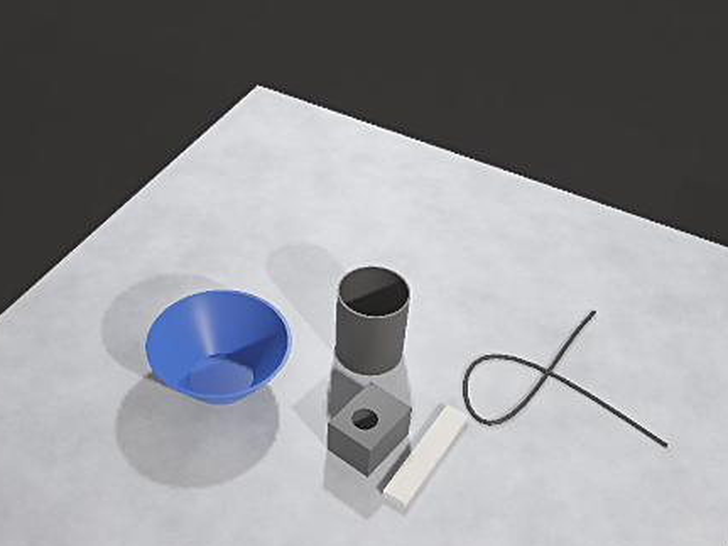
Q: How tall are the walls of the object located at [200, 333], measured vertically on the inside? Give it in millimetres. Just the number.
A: 53
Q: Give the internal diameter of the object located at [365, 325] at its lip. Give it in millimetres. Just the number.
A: 69
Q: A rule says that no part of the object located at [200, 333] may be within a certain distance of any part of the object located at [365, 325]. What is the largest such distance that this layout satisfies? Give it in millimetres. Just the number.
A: 48
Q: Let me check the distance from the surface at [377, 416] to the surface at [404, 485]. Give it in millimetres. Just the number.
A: 67
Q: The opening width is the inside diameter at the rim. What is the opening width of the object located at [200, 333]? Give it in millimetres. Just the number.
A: 132
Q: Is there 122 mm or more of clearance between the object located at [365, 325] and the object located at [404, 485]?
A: nope
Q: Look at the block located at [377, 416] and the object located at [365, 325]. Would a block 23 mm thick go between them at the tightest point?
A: yep
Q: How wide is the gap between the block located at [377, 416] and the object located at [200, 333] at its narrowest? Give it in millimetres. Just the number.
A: 66
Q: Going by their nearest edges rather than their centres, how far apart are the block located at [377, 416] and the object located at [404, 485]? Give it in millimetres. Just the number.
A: 15
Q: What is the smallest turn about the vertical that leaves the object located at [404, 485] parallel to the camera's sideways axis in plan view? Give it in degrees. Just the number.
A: 57
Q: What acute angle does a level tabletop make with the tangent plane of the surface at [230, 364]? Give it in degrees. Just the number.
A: 1
